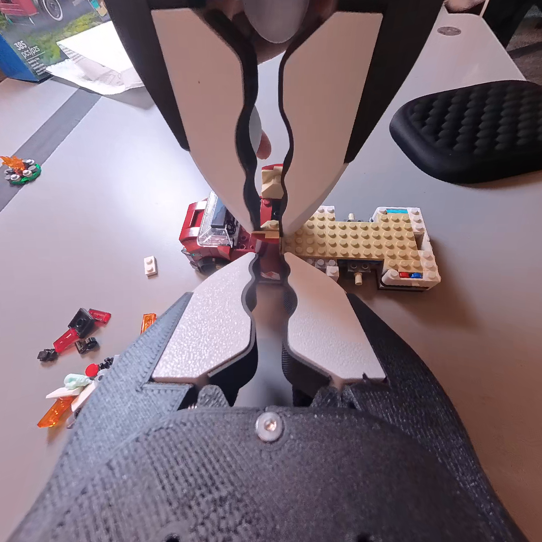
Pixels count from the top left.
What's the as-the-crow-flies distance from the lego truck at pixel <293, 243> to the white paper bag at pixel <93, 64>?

I'd say 40 cm.

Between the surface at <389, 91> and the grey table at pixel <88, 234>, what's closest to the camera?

It looks like the surface at <389, 91> is nearer.

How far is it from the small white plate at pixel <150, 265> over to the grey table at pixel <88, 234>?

The distance is about 8 cm.

